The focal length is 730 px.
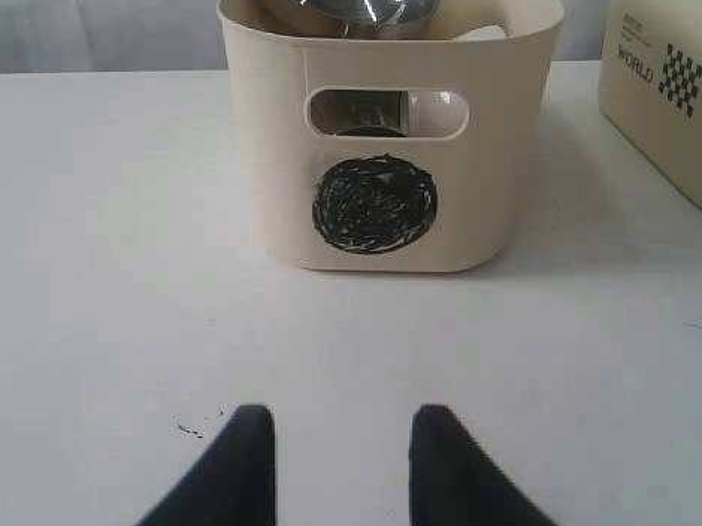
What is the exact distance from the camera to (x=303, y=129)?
36.3 cm

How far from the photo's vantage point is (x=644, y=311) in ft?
1.344

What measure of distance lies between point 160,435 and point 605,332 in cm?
23.3

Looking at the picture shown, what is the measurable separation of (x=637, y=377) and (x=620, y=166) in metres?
0.231

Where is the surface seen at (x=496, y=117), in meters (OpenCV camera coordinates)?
(0.071, -0.071, 0.362)

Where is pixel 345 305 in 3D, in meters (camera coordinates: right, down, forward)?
(-0.003, 0.024, 0.408)

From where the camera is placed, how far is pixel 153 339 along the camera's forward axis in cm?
38.1

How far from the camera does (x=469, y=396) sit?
353 millimetres

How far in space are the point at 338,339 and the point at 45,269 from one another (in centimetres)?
18.3

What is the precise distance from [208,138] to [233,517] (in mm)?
524

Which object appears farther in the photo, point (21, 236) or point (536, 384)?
point (21, 236)

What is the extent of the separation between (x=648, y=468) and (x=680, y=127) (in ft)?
0.878

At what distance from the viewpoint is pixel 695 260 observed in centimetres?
45.2

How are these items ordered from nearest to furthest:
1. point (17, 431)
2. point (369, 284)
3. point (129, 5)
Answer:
point (17, 431), point (369, 284), point (129, 5)

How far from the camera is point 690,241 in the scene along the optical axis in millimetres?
469

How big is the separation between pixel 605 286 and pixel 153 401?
0.259 m

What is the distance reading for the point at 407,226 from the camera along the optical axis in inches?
15.74

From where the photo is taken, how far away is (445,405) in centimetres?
34.4

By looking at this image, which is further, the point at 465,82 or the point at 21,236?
the point at 21,236

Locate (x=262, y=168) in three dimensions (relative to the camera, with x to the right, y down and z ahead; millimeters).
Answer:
(-48, -51, 392)

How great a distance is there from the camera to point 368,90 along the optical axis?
1.205ft

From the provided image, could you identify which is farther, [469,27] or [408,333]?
[469,27]

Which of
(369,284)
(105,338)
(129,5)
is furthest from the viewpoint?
(129,5)
